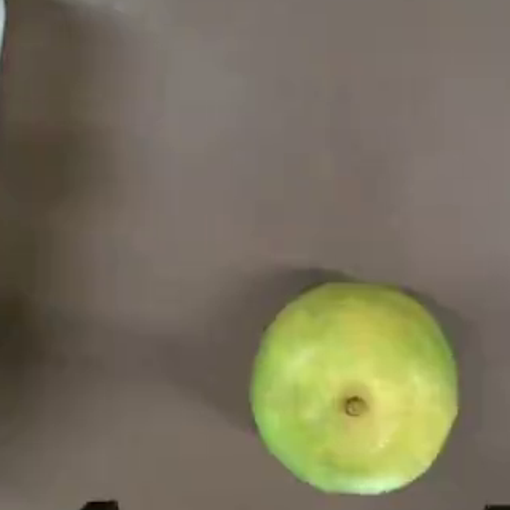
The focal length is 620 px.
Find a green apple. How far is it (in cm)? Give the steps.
Pixel: (354, 391)
Endpoints: (353, 282), (353, 493)
Size in pixels = 493 - 282 = 211 px
Real size ≈ 7.8 cm
Distance = focal length * real size / size in pixels = 620 * 7.8 / 211 = 22.9 cm
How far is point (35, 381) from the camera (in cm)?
28.4
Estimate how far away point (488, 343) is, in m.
0.28
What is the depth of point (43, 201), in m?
0.27
